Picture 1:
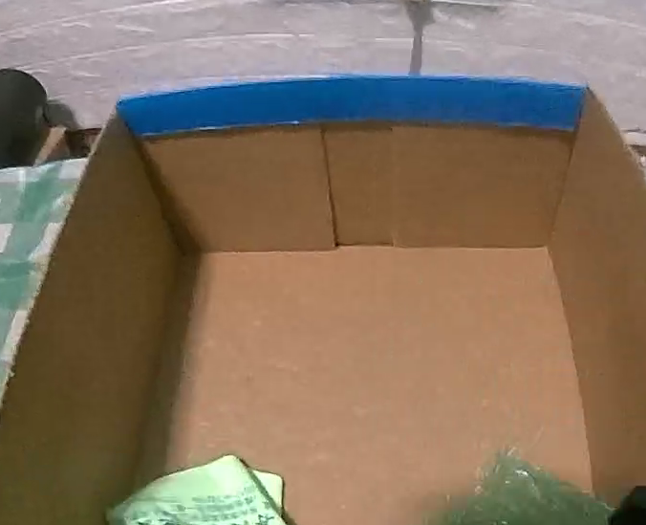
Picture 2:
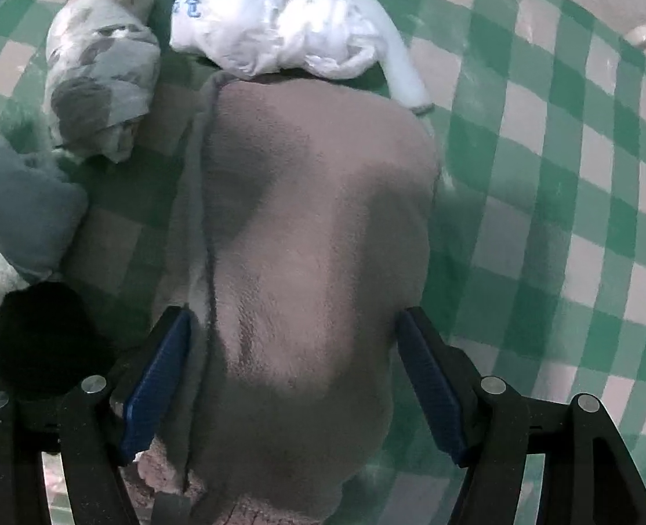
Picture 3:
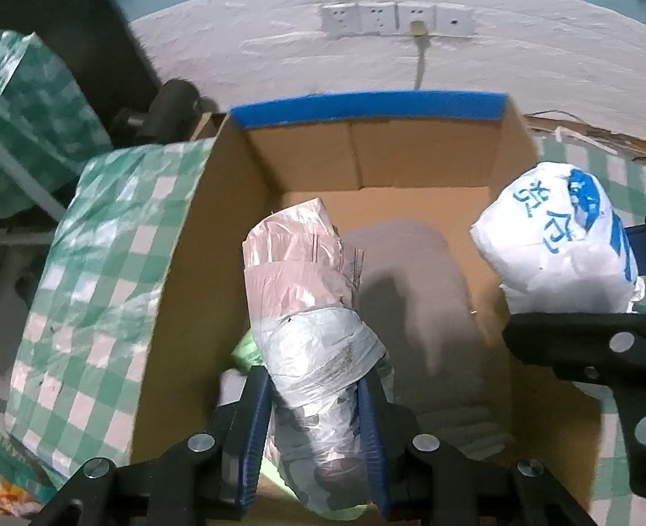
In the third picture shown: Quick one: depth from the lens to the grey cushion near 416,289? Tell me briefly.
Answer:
About 243 mm.
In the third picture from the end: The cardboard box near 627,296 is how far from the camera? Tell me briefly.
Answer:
Approximately 221 mm.
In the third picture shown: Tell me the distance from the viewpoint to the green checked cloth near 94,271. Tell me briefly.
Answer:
Roughly 348 mm.
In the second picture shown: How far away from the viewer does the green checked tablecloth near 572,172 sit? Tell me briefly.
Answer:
It's 164 mm away.
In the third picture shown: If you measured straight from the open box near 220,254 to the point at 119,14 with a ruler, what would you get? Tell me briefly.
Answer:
Straight line: 857 mm.
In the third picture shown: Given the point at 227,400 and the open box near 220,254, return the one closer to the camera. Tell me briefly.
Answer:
The point at 227,400 is nearer.
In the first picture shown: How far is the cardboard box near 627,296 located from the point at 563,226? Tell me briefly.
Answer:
About 81 mm apart.
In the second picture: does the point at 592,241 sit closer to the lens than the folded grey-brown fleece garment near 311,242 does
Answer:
no
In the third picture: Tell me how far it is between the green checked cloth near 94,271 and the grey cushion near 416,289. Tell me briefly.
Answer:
Roughly 347 mm in a straight line.
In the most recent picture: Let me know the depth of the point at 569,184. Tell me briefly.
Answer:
83 mm.
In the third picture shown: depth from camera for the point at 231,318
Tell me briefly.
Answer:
Maybe 262 mm.
